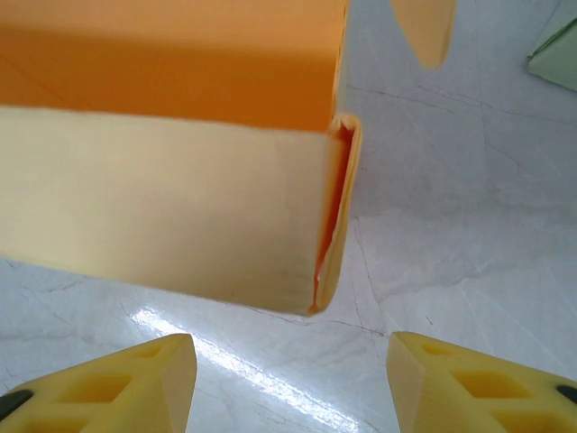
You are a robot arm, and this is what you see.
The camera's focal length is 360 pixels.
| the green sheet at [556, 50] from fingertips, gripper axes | 10 cm to the right, 7 cm up, 8 cm forward |
